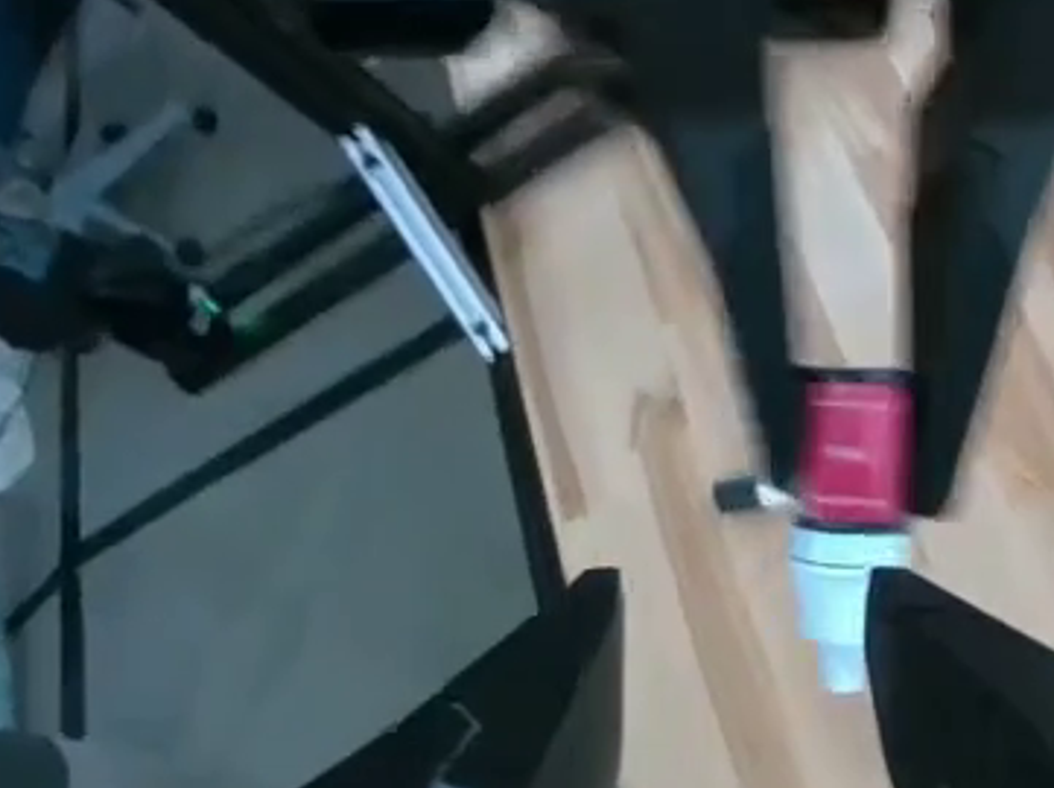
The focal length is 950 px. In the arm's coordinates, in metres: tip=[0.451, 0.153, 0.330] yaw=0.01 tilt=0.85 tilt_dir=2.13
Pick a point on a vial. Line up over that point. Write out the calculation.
Vial: pixel (854, 465)
Where the gripper would land: (847, 645)
Error right in the picture ≈ 0.005 m
Error up in the picture ≈ 0.023 m
Picture right, in the arm's axes = (cos(yaw), sin(yaw)) = (cos(0.01), sin(0.01)) = (1.000, 0.010)
Picture up, in the arm's axes = (-sin(yaw), cos(yaw)) = (-0.010, 1.000)
Move = error right · picture right + error up · picture up = 0.005 · (1.000, 0.010) + 0.023 · (-0.010, 1.000) = (0.005, 0.023) m
New position = tip + move = (0.451, 0.153) + (0.005, 0.023) = (0.456, 0.176) m
Distance to move = √(0.005² + 0.023²) = 0.024 m
Already lined up (within 0.02 m)? 0.024 ≥ 0.02, so no
